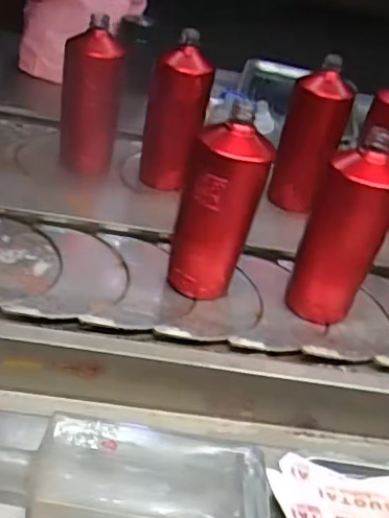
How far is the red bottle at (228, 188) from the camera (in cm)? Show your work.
Edges: (250, 101), (188, 297)
Real size ≈ 21.9 cm
Size in the image = sqrt((250 - 188)^2 + (297 - 101)^2) = 206 px
Focal length ≈ 620 px
Distance = focal length * real size / size in the image = 620 * 21.9 / 206 = 65.9 cm
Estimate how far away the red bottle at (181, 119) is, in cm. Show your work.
Edges: (192, 27), (156, 189)
Real size ≈ 23.4 cm
Size in the image = sqrt((192 - 156)^2 + (189 - 27)^2) = 166 px
Distance = focal length * real size / size in the image = 620 * 23.4 / 166 = 87.4 cm
